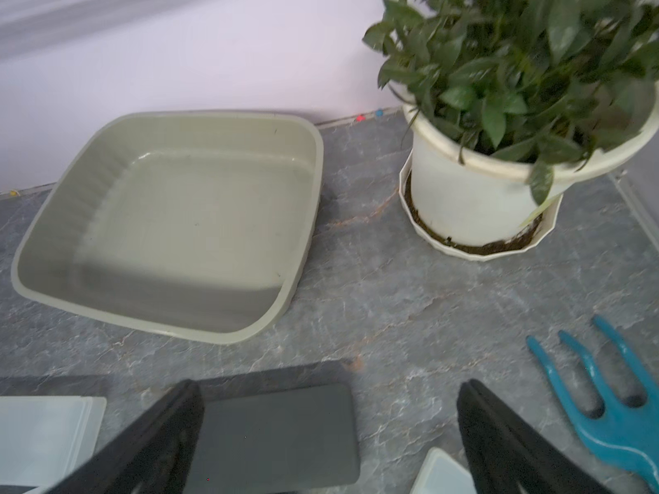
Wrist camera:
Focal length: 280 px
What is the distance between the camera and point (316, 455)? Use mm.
About 229mm
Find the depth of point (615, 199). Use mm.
About 297mm
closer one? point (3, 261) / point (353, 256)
Point (353, 256)
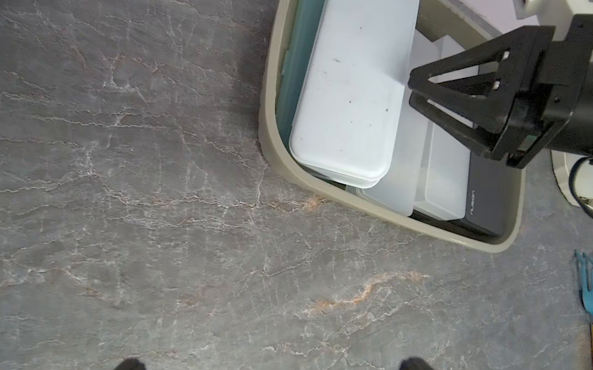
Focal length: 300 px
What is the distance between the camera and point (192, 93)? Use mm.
About 284mm
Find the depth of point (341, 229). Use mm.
About 343mm
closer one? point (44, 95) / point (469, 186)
Point (44, 95)
